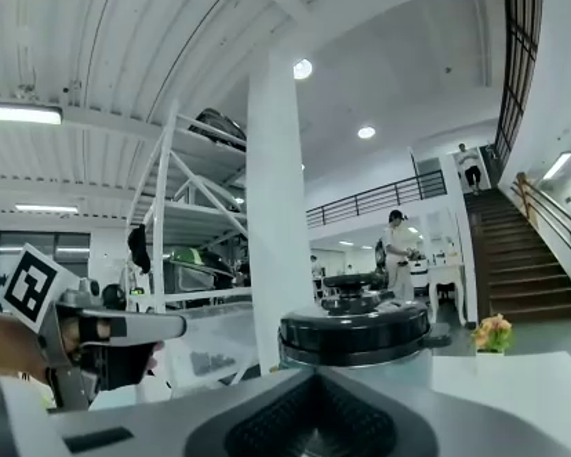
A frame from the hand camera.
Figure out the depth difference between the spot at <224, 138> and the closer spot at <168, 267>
0.26 m, approximately.
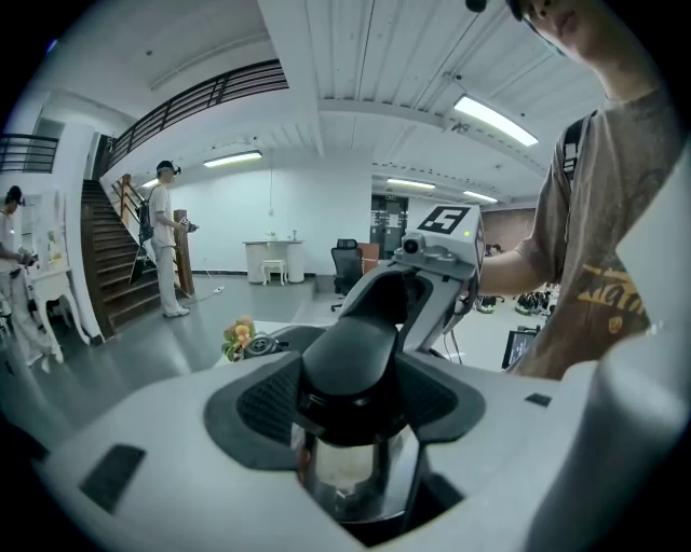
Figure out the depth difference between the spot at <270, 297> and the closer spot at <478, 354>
0.75 m, approximately.
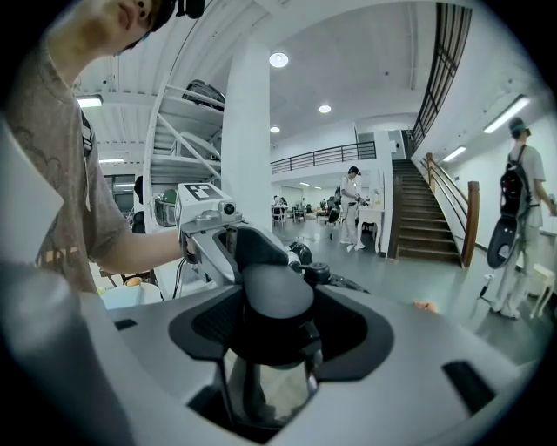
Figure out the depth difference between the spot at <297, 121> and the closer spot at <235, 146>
5.09 m, approximately.
